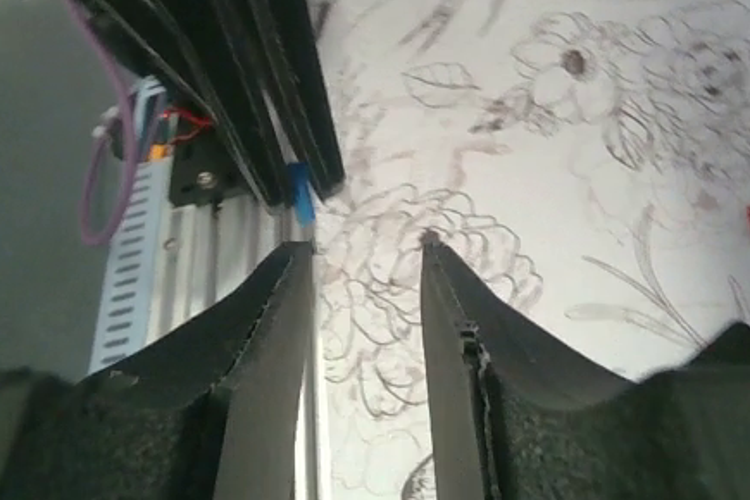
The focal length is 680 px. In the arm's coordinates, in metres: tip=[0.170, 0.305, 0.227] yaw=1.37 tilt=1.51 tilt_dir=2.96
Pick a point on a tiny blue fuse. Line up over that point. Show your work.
Tiny blue fuse: pixel (300, 193)
Where the gripper would land: (505, 479)
Gap right in the image ≈ -0.004 m
Gap up in the image ≈ 0.004 m
Image right, in the arm's axes = (cos(yaw), sin(yaw)) = (cos(1.37), sin(1.37)) = (0.199, 0.980)
Image up, in the arm's axes = (-sin(yaw), cos(yaw)) = (-0.980, 0.199)
Move = gap right × image right + gap up × image up = -0.004 × (0.199, 0.980) + 0.004 × (-0.980, 0.199) = (-0.005, -0.003) m
New position = tip + move = (0.170, 0.305) + (-0.005, -0.003) = (0.165, 0.302) m
Distance to move = √((-0.005)² + (-0.003)²) = 0.006 m
Lined up already (within 0.02 m)? 0.006 < 0.02, so yes
